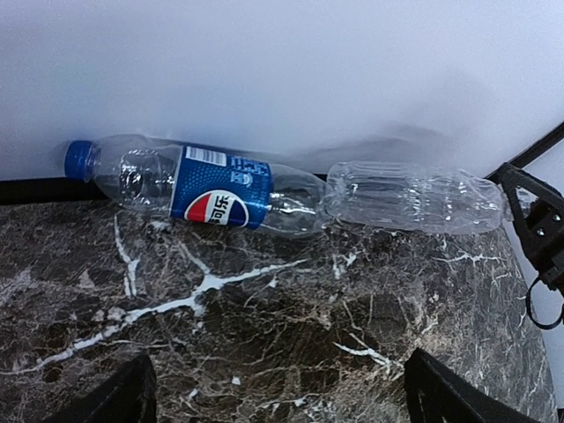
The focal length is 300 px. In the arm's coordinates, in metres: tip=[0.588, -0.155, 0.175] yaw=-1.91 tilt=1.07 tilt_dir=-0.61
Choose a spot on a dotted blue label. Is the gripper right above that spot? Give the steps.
Dotted blue label: pixel (222, 189)
Where the gripper would land: (197, 380)
Gap right in the picture ≈ -0.007 m, ignoring height (the point only appears right of the landing spot because of the viewpoint)
Gap up in the picture ≈ 0.139 m
Picture right, in the arm's axes = (cos(yaw), sin(yaw)) = (cos(-1.91), sin(-1.91)) = (-0.333, -0.943)
Picture up, in the arm's axes = (-sin(yaw), cos(yaw)) = (0.943, -0.333)
Move = gap right × picture right + gap up × picture up = -0.007 × (-0.333, -0.943) + 0.139 × (0.943, -0.333) = (0.133, -0.040) m
Goal = tip + move = (0.588, -0.155) + (0.133, -0.040) = (0.721, -0.195) m
Distance to move = √(0.133² + (-0.040)²) = 0.139 m
Lined up (within 0.02 m)? 0.139 ≥ 0.02, so no
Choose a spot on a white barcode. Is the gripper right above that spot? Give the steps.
White barcode: pixel (214, 158)
Where the gripper would land: (197, 380)
Gap right in the picture ≈ -0.017 m, ignoring height (the point only appears right of the landing spot because of the viewpoint)
Gap up in the picture ≈ 0.164 m
Picture right, in the arm's axes = (cos(yaw), sin(yaw)) = (cos(-1.91), sin(-1.91)) = (-0.333, -0.943)
Picture up, in the arm's axes = (-sin(yaw), cos(yaw)) = (0.943, -0.333)
Move = gap right × picture right + gap up × picture up = -0.017 × (-0.333, -0.943) + 0.164 × (0.943, -0.333) = (0.160, -0.039) m
Goal = tip + move = (0.588, -0.155) + (0.160, -0.039) = (0.748, -0.194) m
Distance to move = √(0.160² + (-0.039)²) = 0.165 m
Lined up (within 0.02 m)? 0.165 ≥ 0.02, so no
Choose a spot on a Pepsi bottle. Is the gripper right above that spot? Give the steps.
Pepsi bottle: pixel (153, 176)
Where the gripper would land: (197, 380)
Gap right in the picture ≈ -0.061 m
Gap up in the picture ≈ 0.141 m
Picture right, in the arm's axes = (cos(yaw), sin(yaw)) = (cos(-1.91), sin(-1.91)) = (-0.333, -0.943)
Picture up, in the arm's axes = (-sin(yaw), cos(yaw)) = (0.943, -0.333)
Move = gap right × picture right + gap up × picture up = -0.061 × (-0.333, -0.943) + 0.141 × (0.943, -0.333) = (0.153, 0.011) m
Goal = tip + move = (0.588, -0.155) + (0.153, 0.011) = (0.741, -0.144) m
Distance to move = √(0.153² + 0.011²) = 0.153 m
Lined up (within 0.02 m)? 0.153 ≥ 0.02, so no
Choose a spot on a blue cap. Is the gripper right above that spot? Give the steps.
Blue cap: pixel (79, 166)
Where the gripper would land: (197, 380)
Gap right in the picture ≈ -0.124 m
Gap up in the picture ≈ 0.138 m
Picture right, in the arm's axes = (cos(yaw), sin(yaw)) = (cos(-1.91), sin(-1.91)) = (-0.333, -0.943)
Picture up, in the arm's axes = (-sin(yaw), cos(yaw)) = (0.943, -0.333)
Move = gap right × picture right + gap up × picture up = -0.124 × (-0.333, -0.943) + 0.138 × (0.943, -0.333) = (0.171, 0.071) m
Goal = tip + move = (0.588, -0.155) + (0.171, 0.071) = (0.759, -0.084) m
Distance to move = √(0.171² + 0.071²) = 0.185 m
Lined up (within 0.02 m)? 0.185 ≥ 0.02, so no
